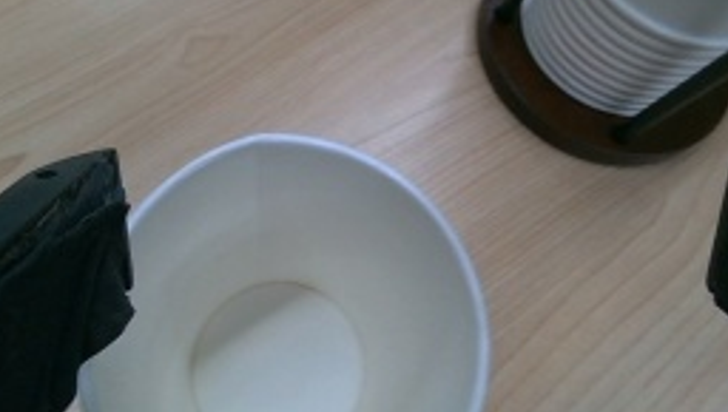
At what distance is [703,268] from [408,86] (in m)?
0.13

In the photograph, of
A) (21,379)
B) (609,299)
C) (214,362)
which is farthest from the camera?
(609,299)

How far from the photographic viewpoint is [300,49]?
0.779 feet

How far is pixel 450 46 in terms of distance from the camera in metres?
0.25

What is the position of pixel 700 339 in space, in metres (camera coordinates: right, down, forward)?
(0.119, 0.047, 0.221)

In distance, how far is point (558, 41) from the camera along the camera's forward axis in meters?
0.22

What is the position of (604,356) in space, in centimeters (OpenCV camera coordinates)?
(8.2, 5.1, 21.4)

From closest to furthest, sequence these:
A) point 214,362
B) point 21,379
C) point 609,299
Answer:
point 21,379 < point 214,362 < point 609,299

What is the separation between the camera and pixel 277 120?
226mm

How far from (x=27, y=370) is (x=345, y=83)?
7.16 inches

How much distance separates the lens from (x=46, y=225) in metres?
0.07

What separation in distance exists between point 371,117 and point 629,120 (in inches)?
3.71

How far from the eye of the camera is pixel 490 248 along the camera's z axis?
221 millimetres

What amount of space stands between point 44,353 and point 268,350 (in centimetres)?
13.0

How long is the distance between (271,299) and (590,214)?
12.1 centimetres

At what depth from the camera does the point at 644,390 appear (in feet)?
0.70

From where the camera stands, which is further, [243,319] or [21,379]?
[243,319]

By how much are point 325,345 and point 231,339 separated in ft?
0.10

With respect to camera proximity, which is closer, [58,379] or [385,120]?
[58,379]

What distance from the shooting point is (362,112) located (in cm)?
23.2

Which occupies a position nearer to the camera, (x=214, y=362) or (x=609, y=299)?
(x=214, y=362)

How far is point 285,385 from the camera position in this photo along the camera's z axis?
0.636ft

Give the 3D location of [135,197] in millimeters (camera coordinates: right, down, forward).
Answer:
(-78, -3, 210)
